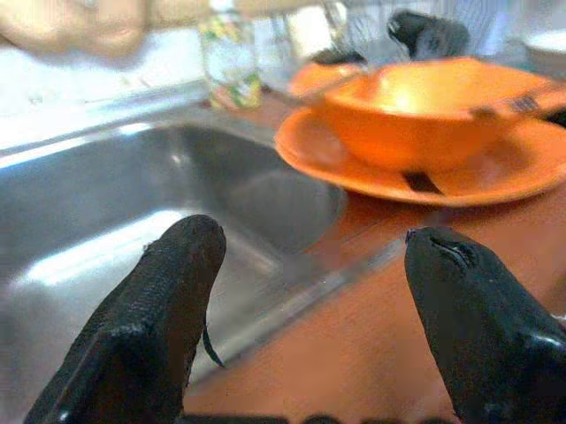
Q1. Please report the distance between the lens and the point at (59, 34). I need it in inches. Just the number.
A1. 17.7

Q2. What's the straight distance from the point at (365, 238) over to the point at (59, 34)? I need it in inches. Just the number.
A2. 18.8

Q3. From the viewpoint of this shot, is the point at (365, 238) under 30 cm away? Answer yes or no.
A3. Yes

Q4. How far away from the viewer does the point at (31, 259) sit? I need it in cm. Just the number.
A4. 43.5

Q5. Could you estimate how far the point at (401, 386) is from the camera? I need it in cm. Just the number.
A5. 12.9

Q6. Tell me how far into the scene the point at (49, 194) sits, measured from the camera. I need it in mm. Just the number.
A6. 434

